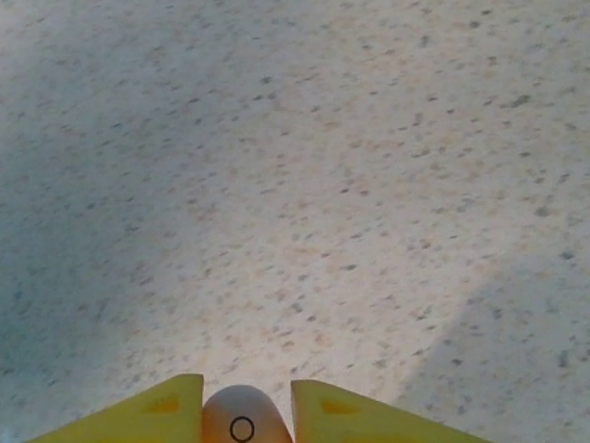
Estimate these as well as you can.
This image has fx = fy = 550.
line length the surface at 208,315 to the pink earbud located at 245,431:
15.7 centimeters
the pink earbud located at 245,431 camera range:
9.0 centimeters
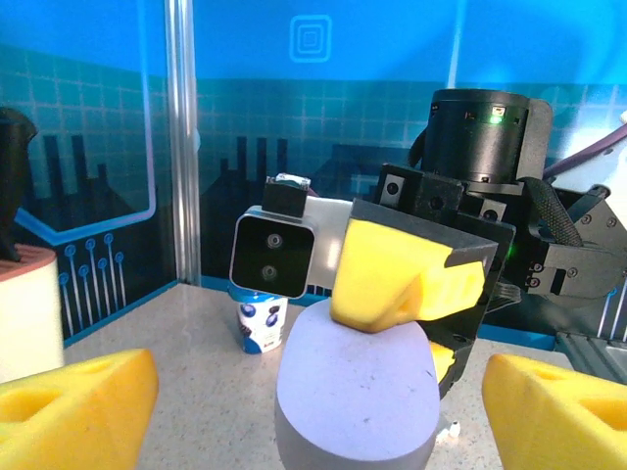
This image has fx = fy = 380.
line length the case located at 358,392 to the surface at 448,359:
7.3 centimeters
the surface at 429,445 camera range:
8.2 centimeters
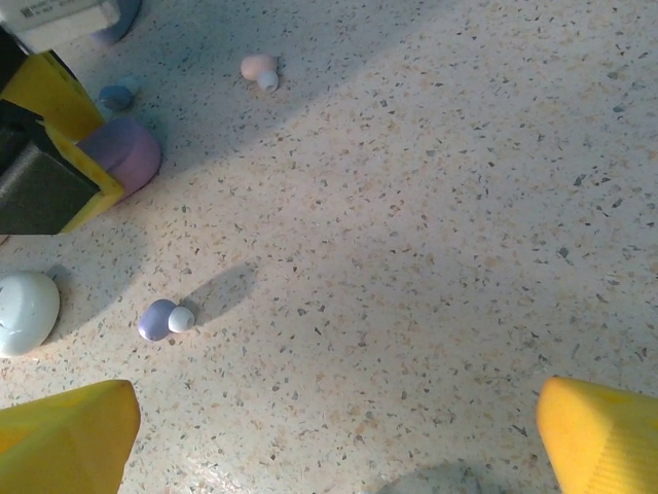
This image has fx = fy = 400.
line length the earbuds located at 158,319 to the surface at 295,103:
13.7 centimeters
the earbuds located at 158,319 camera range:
19.3 centimeters
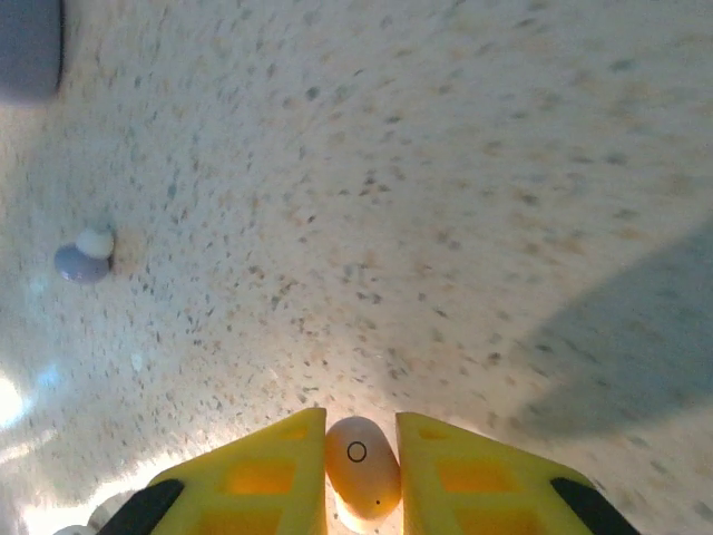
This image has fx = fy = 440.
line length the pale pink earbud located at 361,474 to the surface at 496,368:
3.6 centimeters
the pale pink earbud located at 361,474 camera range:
8.7 centimeters
